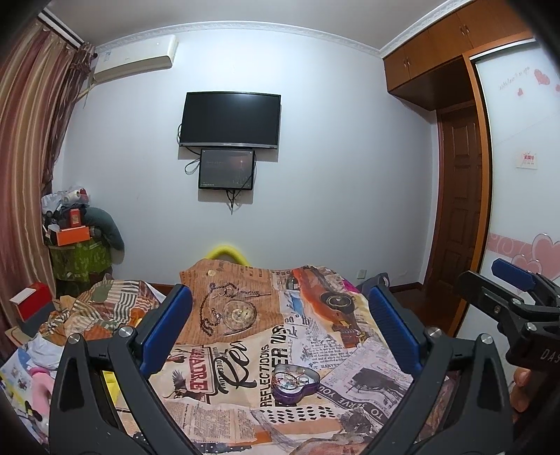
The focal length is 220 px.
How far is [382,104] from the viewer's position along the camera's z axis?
1647 mm

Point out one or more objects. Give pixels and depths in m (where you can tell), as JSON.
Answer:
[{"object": "TV", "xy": [229, 119], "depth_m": 1.394}, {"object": "small screen", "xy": [226, 169], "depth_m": 1.453}, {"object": "purple heart-shaped tin", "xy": [295, 383], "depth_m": 0.342}, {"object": "newspaper-print cloth", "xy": [245, 402], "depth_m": 0.309}, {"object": "printed pocket watch", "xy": [240, 313], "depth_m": 0.735}, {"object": "wardrobe", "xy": [518, 158]}]

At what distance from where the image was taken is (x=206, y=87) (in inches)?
54.15

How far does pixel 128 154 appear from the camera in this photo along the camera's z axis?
134.4cm

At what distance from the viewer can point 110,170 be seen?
132.3cm

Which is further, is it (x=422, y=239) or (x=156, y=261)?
(x=422, y=239)

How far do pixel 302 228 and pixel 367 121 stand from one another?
44.21 inches

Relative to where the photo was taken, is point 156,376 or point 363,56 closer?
point 156,376

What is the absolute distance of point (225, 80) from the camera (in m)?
1.392

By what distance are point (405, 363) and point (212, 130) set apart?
5.268 feet

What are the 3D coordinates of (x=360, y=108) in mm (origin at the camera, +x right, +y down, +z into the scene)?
(714, -1041, 1617)

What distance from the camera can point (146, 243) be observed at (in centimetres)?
148.6

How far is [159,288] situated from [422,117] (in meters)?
2.765

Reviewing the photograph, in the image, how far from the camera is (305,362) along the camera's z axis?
1.443 ft

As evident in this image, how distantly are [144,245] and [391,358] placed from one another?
1755mm

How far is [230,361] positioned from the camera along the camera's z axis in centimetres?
43.1

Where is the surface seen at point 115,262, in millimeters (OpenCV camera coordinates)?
(-1433, 323, 1448)

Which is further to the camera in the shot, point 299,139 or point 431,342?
point 299,139
